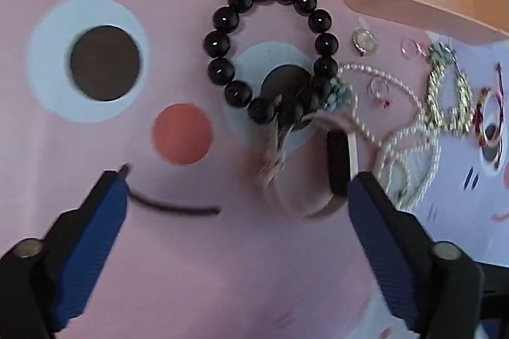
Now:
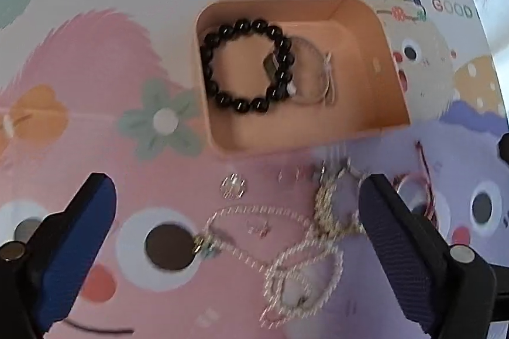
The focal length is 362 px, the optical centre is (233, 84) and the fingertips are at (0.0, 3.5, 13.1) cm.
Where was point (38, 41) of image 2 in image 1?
out of view
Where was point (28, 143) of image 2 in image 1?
out of view
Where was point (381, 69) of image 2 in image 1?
out of view
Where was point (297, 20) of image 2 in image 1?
out of view
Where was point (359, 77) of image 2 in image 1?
out of view
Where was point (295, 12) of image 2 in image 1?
out of view
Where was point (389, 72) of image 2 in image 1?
out of view
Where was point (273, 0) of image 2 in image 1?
out of view
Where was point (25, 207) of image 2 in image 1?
[103, 8]
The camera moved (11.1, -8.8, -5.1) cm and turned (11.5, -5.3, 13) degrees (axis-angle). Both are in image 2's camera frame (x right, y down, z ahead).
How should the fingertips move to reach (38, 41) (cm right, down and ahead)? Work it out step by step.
Same point in image 1: out of view, so can't triangulate
Estimated depth ≈ 29.4 cm
Right of the camera ≈ -17.8 cm
Down from the camera ≈ -3.9 cm
Offset = (right, down, depth) - fingertips = (-17.8, -3.9, 29.4) - (0.0, 3.5, 13.1) = (-17.8, -7.4, 16.3) cm
Would closing now pinch that exact spot? no
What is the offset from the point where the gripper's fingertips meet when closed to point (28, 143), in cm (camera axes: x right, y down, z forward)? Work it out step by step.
Same point in image 1: out of view, so can't triangulate
Estimated depth ≈ 26.5 cm
Right of the camera ≈ -17.1 cm
Down from the camera ≈ 4.9 cm
Offset = (right, down, depth) - fingertips = (-17.1, 4.9, 26.5) - (0.0, 3.5, 13.1) = (-17.1, 1.4, 13.4) cm
Would closing now pinch that exact spot? no
